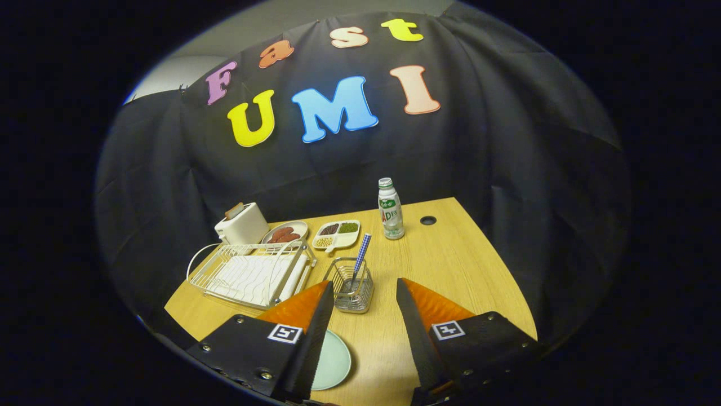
A straight line from the spoon located at (360, 256) to pixel (290, 117) would be 74.5 cm long.
The z-distance from the camera to pixel (367, 170) is 78.8 cm.
The wooden table located at (462, 270) lies at roughly 35.1 cm from the camera.
